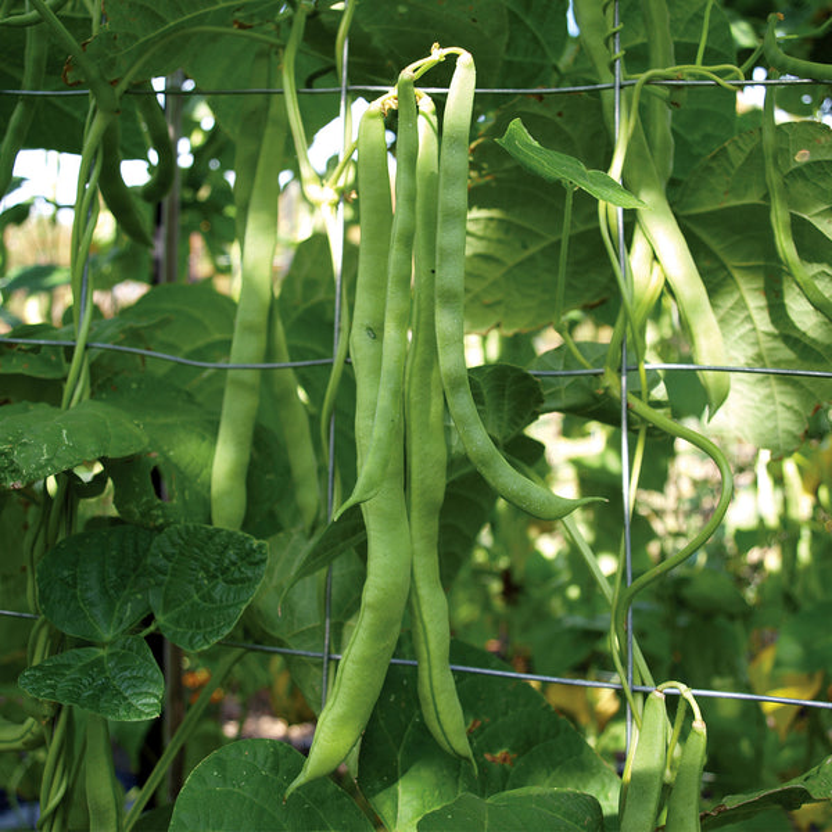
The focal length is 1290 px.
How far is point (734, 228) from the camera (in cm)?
52.7
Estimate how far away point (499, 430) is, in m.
0.488
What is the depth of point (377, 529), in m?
0.429
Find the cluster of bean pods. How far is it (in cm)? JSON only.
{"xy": [409, 406], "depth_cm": 43.1}
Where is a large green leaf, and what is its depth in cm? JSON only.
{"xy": [494, 745], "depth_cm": 47.5}
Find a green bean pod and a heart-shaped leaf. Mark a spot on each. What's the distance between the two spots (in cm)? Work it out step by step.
Green bean pod: at (391, 488), depth ~ 43.1 cm
Heart-shaped leaf: at (261, 793), depth ~ 43.7 cm
Difference in the image plane ~ 11.3 cm
Depth difference = 43.7 - 43.1 = 0.6 cm
Distance = sqrt(difference in the image plane**2 + depth difference**2) = sqrt(11.3**2 + 0.6**2) = 11.3 cm
